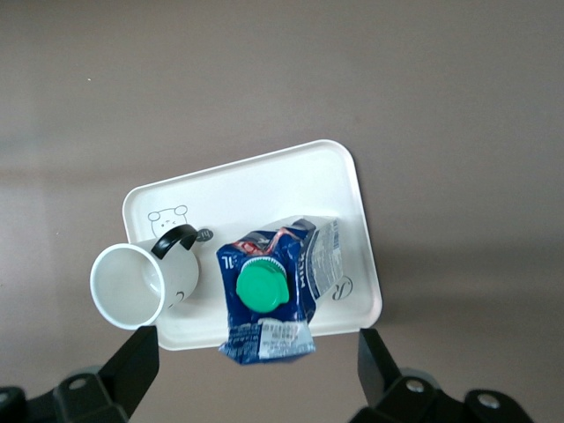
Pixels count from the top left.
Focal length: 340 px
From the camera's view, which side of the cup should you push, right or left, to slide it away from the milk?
right
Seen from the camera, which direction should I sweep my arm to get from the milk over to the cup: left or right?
left
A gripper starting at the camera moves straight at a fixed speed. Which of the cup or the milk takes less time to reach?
the milk
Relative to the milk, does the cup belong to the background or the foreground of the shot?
the background
